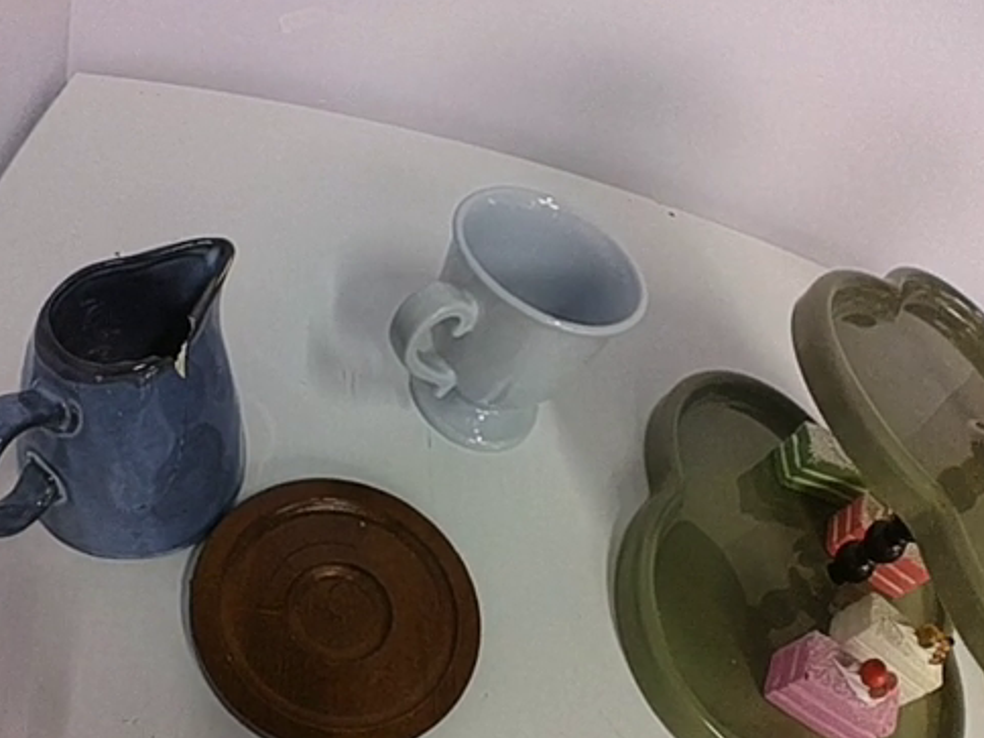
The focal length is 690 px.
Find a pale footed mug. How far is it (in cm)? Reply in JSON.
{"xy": [519, 314], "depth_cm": 24.7}
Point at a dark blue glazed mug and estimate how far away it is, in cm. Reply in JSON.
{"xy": [127, 425], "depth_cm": 19.6}
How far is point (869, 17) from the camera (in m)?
0.415
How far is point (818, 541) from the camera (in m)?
0.370
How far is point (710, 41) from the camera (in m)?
0.443
